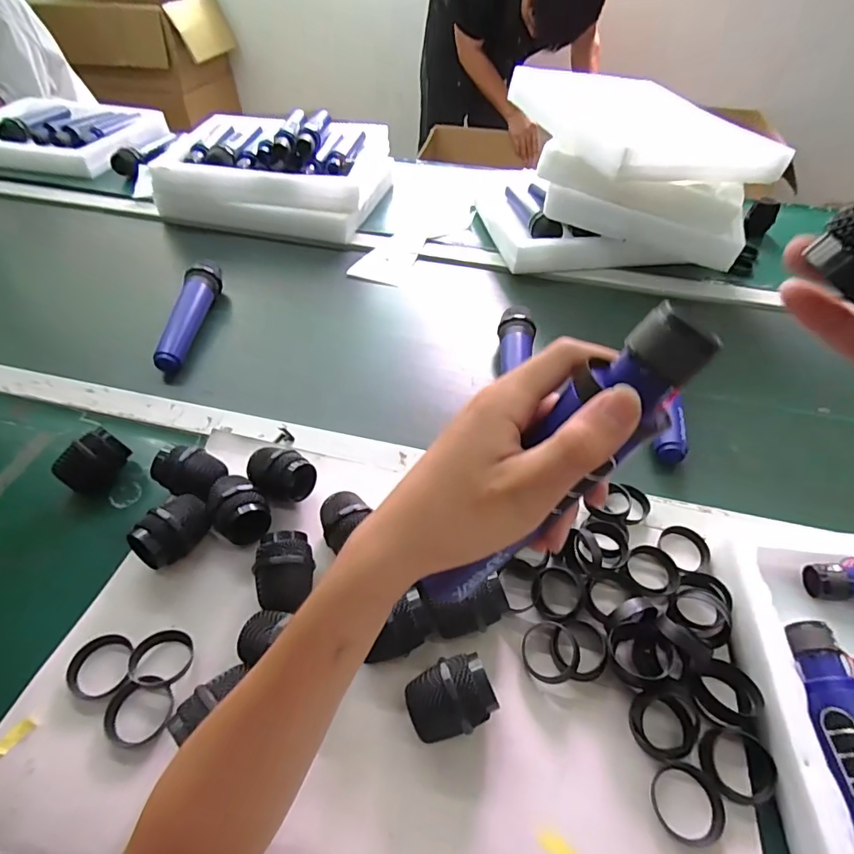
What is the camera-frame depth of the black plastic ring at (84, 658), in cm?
36.3
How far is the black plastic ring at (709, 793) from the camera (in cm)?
32.0
